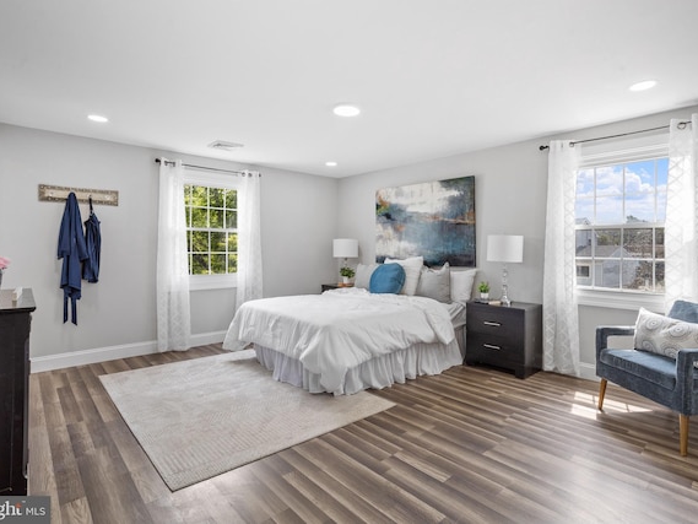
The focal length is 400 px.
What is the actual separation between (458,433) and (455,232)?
276cm

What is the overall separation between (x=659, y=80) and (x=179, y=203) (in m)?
4.82

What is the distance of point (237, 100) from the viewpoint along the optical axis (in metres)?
3.19

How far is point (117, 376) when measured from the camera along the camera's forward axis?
3906mm

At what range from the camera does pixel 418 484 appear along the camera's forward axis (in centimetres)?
209

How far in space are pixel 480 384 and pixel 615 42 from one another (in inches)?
111

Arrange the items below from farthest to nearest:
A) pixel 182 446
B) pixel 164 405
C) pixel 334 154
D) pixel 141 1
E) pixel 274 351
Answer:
pixel 334 154 > pixel 274 351 > pixel 164 405 > pixel 182 446 > pixel 141 1

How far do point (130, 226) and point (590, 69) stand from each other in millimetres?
4701

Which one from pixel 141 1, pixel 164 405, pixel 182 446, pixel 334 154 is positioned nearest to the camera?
pixel 141 1

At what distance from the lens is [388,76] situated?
273 cm

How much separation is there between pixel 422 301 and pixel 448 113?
1923 mm

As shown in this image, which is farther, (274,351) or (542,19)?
(274,351)

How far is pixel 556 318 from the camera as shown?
3.90 meters

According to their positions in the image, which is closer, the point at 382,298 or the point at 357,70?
the point at 357,70

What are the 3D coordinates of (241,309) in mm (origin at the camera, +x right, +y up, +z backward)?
(-1170, -520, -4335)

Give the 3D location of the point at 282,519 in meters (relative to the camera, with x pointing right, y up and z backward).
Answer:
(-0.30, -1.19, -1.83)

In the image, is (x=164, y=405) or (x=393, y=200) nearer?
(x=164, y=405)

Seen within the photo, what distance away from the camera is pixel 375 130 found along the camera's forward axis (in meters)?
3.99

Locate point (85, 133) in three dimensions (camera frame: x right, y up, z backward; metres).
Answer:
(-2.73, 1.34, -4.17)

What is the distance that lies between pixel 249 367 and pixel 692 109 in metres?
4.65

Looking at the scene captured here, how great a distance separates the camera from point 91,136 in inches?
170

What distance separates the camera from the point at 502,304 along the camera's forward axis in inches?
159

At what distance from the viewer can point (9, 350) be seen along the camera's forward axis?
5.98 ft
